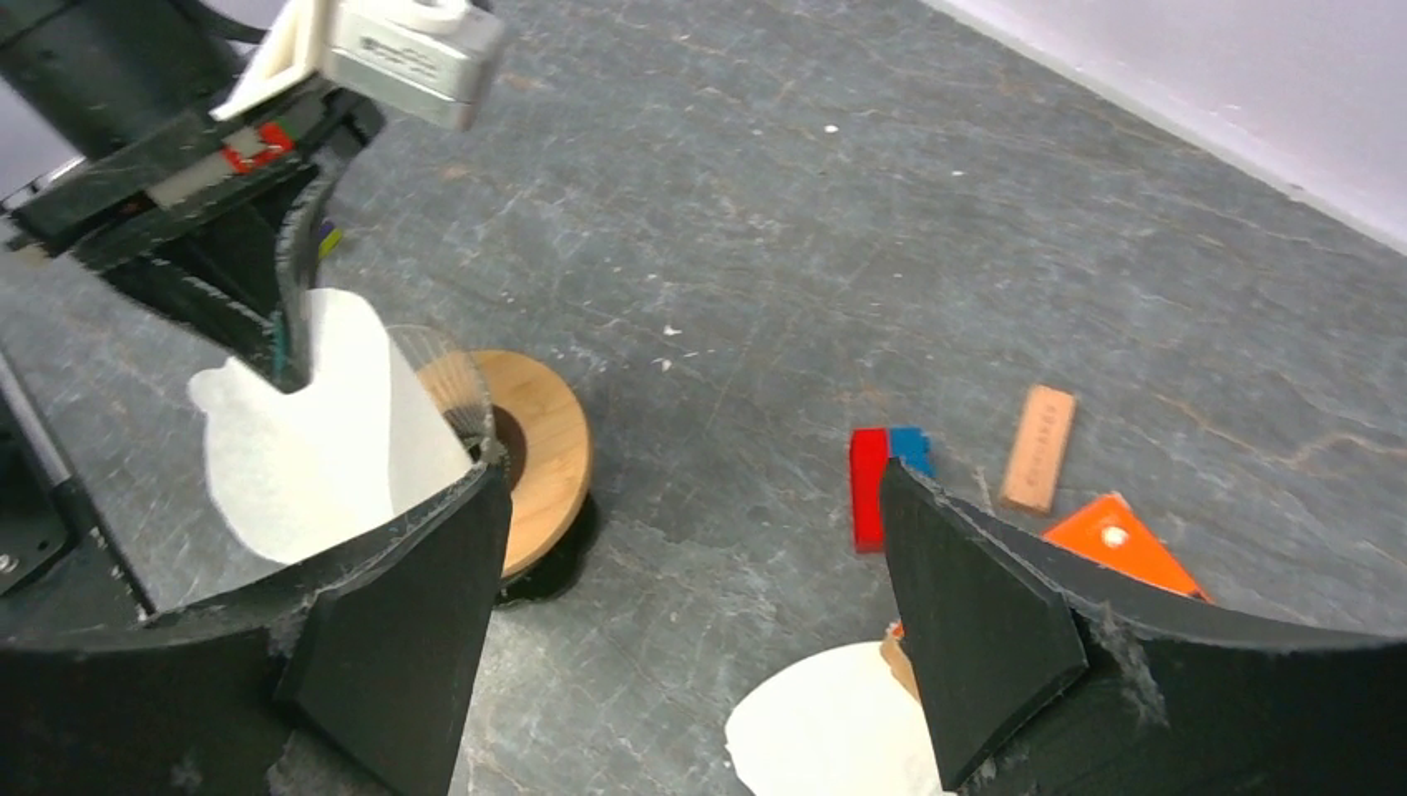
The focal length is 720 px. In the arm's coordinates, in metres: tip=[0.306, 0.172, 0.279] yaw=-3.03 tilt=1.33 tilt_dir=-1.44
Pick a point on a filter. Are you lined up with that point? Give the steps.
Filter: at (314, 448)
Spot straight below the gripper: (743, 639)
Offset right in the picture ≈ -0.157 m
Offset up in the picture ≈ 0.053 m
Picture right, in the arm's axes = (cos(yaw), sin(yaw)) = (cos(-3.03), sin(-3.03)) = (-0.994, -0.111)
Picture up, in the arm's axes = (-sin(yaw), cos(yaw)) = (0.111, -0.994)
Move = offset right × picture right + offset up × picture up = -0.157 × (-0.994, -0.111) + 0.053 × (0.111, -0.994) = (0.162, -0.035) m
Goal = tip + move = (0.306, 0.172) + (0.162, -0.035) = (0.468, 0.137) m
Length of the move = √(0.162² + (-0.035)²) = 0.166 m
Lined up (within 0.02 m)? 0.166 ≥ 0.02, so no
